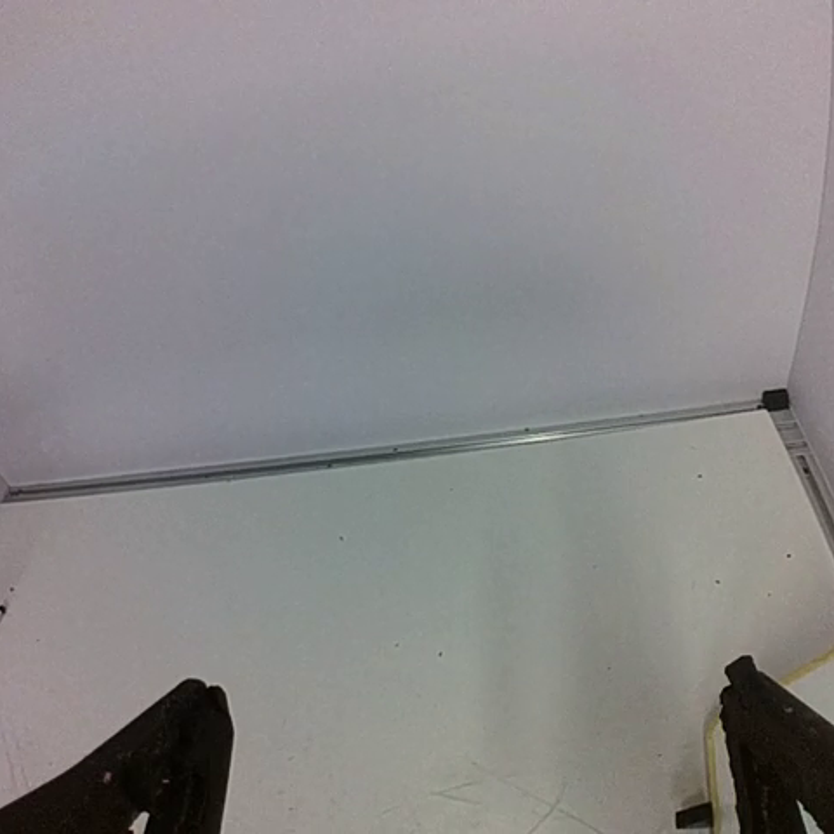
How far forward is the whiteboard at (480,642), measured from the fingertips along where the gripper points, in centimeters? 28.6
